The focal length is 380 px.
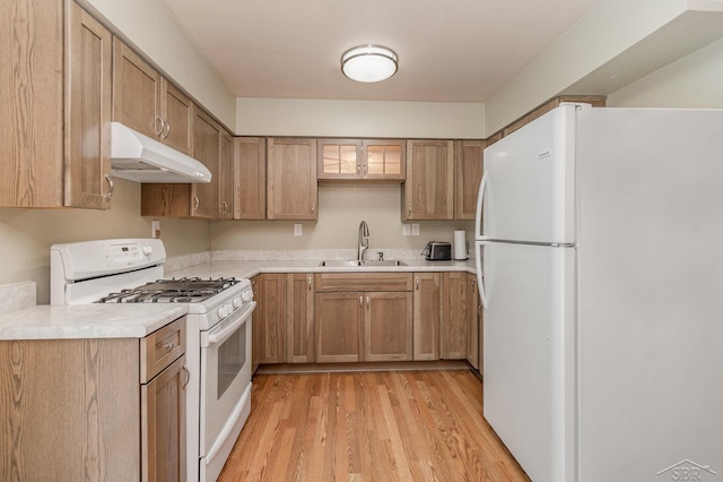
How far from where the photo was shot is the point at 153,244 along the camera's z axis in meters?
2.31

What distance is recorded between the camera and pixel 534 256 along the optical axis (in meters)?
1.66

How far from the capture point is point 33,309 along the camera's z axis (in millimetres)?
1475

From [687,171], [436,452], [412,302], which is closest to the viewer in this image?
[687,171]

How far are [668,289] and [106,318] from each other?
6.92 ft

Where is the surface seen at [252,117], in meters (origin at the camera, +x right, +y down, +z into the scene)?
(-0.97, -1.11, 3.38)

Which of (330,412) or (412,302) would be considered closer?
(330,412)

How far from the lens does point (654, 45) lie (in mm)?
1822

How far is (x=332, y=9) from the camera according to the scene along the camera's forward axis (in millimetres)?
2041

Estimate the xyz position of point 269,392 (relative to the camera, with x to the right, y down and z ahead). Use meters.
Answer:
(-0.68, 1.12, 2.80)

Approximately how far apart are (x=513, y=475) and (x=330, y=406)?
119 cm

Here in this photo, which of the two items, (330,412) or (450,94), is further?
(450,94)

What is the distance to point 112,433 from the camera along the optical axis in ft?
3.99

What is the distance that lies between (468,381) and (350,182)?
6.72 feet

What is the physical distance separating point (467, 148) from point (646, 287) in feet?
7.50

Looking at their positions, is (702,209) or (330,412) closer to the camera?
(702,209)

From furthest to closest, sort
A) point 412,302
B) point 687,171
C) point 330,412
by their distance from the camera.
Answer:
point 412,302
point 330,412
point 687,171

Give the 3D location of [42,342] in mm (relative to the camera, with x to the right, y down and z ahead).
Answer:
(-1011, 320, 1198)

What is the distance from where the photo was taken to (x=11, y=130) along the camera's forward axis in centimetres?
130

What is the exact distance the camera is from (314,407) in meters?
2.54

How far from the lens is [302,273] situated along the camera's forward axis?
3123 mm

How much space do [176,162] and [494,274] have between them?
5.80 ft

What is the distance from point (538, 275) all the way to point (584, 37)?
143cm
